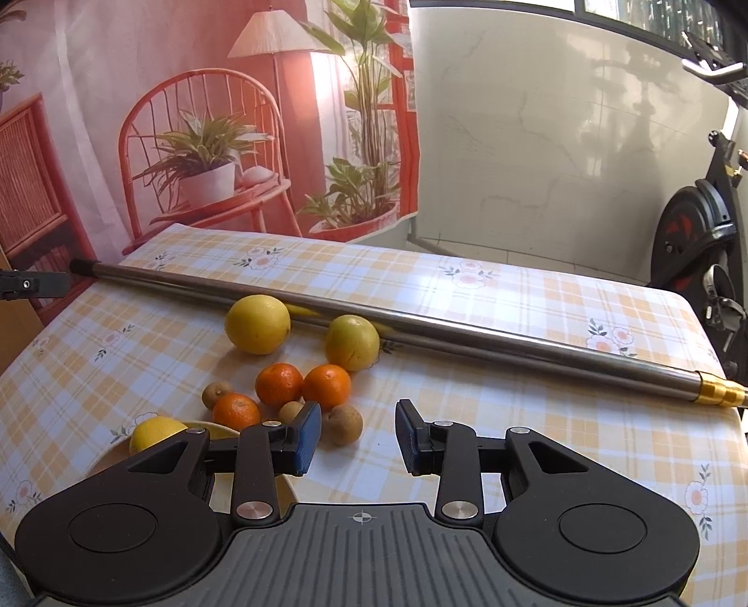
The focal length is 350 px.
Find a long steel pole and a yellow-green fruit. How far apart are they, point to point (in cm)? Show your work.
Long steel pole: at (403, 327), depth ≈ 29.9 cm
Yellow-green fruit: at (258, 323), depth ≈ 29.0 cm
Difference in the image plane ≈ 12.4 cm
Depth difference = 29.9 - 29.0 = 0.9 cm
Straight-line distance = sqrt(difference in the image plane^2 + depth difference^2) = sqrt(12.4^2 + 0.9^2) = 12.4 cm
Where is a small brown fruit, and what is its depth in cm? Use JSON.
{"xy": [214, 391], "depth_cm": 25.9}
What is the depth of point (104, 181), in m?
0.551
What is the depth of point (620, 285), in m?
0.361
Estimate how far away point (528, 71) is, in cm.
84.2
